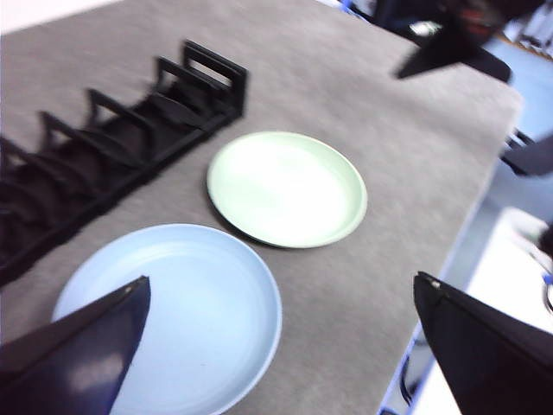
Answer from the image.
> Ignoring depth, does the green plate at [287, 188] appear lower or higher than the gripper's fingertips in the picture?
In the picture, the green plate at [287, 188] appears higher than the gripper's fingertips.
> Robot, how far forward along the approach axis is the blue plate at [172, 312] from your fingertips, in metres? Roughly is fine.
Estimated 0.21 m.
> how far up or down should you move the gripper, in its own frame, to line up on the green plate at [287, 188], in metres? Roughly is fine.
It's 0.09 m down in the gripper's frame.
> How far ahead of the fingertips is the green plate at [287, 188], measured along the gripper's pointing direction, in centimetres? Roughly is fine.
I'd say 38 cm.
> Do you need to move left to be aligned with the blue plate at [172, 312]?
yes
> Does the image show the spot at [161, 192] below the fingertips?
No.
